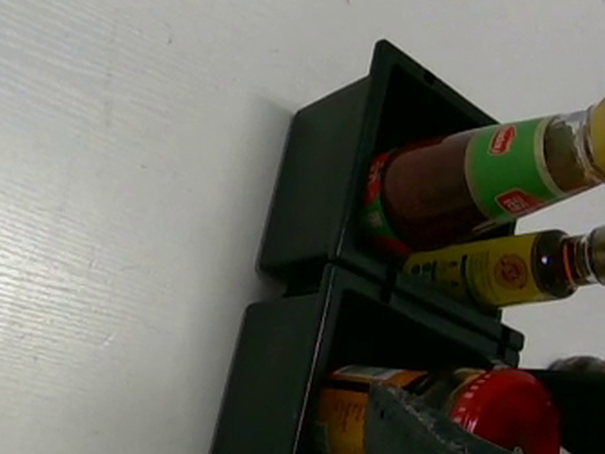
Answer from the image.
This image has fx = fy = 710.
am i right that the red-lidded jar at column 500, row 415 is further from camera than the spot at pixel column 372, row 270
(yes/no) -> no
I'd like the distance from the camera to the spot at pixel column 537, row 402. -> ~29.5 centimetres
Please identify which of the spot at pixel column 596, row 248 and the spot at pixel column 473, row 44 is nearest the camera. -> the spot at pixel column 596, row 248
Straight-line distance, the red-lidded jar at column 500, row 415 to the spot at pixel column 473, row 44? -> ~34.2 centimetres
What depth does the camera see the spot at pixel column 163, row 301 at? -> ~35.9 centimetres
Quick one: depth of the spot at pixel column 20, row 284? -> ~31.4 centimetres
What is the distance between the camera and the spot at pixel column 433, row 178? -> ~32.8 centimetres
